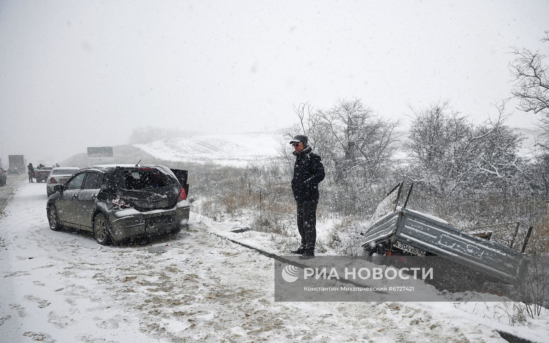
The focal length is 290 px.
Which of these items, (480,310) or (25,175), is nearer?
(480,310)

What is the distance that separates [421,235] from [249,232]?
13.7ft

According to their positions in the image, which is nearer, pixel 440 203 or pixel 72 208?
pixel 72 208

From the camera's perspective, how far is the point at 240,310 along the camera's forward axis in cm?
346

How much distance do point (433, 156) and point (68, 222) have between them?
13.9m

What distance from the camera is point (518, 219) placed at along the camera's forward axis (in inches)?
305

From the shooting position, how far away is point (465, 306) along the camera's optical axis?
3.30 metres

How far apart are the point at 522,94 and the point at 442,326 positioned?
13.5m

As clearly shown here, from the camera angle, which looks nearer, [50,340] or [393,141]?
[50,340]

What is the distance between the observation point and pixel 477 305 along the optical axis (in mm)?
3314

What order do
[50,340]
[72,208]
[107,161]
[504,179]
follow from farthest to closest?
1. [107,161]
2. [504,179]
3. [72,208]
4. [50,340]

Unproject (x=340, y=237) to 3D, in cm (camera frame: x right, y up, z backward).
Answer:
(146, -147, -649)

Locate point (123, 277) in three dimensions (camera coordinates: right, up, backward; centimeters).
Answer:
(-227, -160, -441)

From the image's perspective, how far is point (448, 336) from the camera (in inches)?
109

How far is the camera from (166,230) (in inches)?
248

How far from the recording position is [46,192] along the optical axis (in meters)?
16.2

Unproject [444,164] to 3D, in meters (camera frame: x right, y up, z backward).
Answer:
(7.21, 0.28, -12.43)

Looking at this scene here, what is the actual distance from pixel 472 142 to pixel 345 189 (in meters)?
5.56

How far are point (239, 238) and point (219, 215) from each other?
342 centimetres

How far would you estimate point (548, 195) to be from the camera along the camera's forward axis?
1004cm

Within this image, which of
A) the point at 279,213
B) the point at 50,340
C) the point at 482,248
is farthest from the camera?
the point at 279,213

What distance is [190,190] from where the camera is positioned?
16.7m

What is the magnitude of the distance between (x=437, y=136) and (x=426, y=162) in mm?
1258
